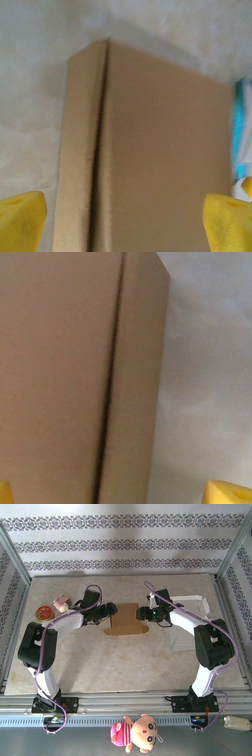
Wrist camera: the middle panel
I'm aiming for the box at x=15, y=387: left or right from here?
I'd say left.
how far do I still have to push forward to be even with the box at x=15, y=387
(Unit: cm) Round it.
Still 5 centimetres.
